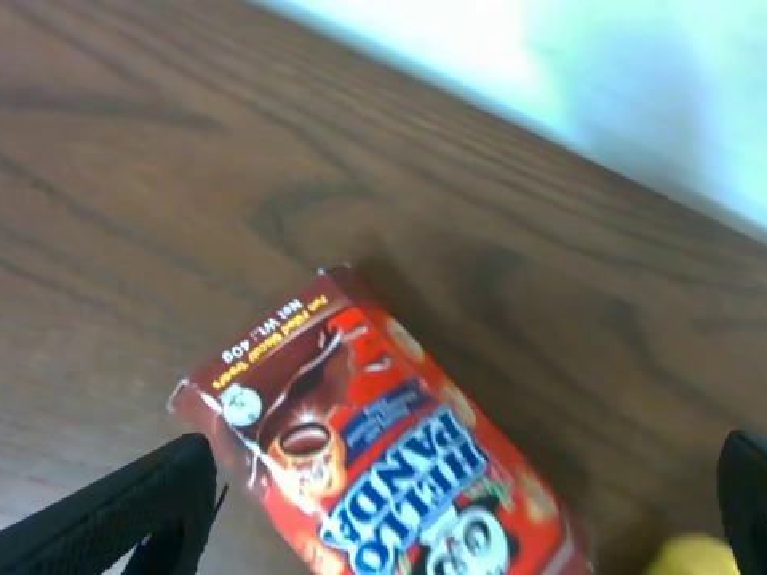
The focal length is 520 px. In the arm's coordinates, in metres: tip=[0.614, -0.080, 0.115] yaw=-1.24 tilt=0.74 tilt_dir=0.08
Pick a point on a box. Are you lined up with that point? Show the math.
Box: at (397, 487)
Where the gripper would land if it went straight down: (404, 457)
Error right in the picture ~ -0.002 m
Error up in the picture ~ -0.009 m
Picture right, in the arm's axes = (cos(yaw), sin(yaw)) = (cos(-1.24), sin(-1.24)) = (0.325, -0.946)
Picture up, in the arm's axes = (-sin(yaw), cos(yaw)) = (0.946, 0.325)
Move = error right * picture right + error up * picture up = -0.002 * (0.325, -0.946) + (-0.009) * (0.946, 0.325) = (-0.009, -0.001) m
New position = tip + move = (0.614, -0.080) + (-0.009, -0.001) = (0.605, -0.081) m
Length of the move = sqrt((-0.009)**2 + (-0.001)**2) = 0.009 m
Lined up (within 0.02 m)? 0.009 < 0.02, so yes
